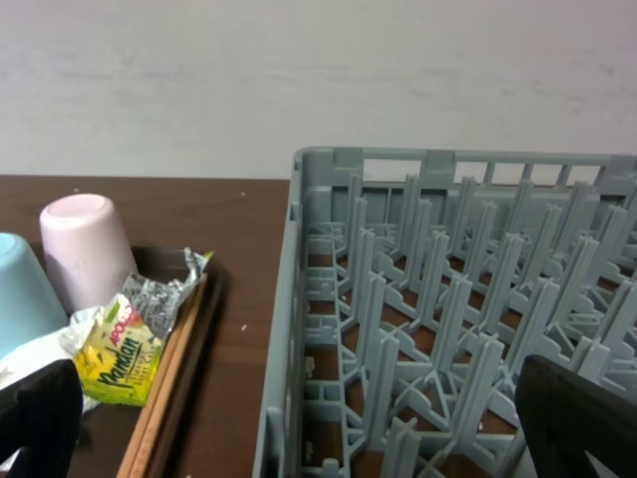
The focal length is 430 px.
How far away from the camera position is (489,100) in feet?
1.861

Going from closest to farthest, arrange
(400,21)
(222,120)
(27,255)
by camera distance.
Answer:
(27,255) → (400,21) → (222,120)

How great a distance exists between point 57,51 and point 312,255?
0.416 metres

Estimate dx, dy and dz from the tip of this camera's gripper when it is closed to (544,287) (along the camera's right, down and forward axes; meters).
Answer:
(0.146, -0.004, 0.180)

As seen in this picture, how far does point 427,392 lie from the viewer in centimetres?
29.2

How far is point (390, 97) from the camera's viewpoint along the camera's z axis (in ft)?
1.844

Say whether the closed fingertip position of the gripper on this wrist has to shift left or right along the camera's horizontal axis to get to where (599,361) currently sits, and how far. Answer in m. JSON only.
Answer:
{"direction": "right", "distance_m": 0.148}

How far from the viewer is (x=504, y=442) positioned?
25.4 cm

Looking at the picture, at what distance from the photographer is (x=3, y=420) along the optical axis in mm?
70

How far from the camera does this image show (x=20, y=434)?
0.074 m

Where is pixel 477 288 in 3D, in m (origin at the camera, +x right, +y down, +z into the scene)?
(0.144, 0.045, 0.400)

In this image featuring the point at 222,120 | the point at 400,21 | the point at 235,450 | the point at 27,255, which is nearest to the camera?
the point at 235,450

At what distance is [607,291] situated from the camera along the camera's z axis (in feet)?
1.307

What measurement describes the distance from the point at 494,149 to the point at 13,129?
2.164 feet

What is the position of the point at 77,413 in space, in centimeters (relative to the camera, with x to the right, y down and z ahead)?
(-5.4, 3.9, 9.3)

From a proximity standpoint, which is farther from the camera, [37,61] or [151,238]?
[37,61]

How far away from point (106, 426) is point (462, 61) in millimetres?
540

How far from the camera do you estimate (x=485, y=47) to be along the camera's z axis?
53.5 cm

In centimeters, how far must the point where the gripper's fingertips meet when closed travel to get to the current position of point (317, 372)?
22.6

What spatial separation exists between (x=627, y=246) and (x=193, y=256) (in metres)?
0.408

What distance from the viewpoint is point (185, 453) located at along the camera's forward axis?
257 millimetres

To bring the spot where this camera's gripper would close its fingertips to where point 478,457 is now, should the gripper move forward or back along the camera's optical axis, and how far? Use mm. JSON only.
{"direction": "forward", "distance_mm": 158}

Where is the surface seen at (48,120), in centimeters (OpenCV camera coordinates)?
(-36.5, -16.1, 56.1)

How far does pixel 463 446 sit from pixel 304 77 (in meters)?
0.449

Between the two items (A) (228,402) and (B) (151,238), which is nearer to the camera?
(A) (228,402)

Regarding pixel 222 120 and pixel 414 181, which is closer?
pixel 414 181

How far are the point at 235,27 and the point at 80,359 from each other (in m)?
0.414
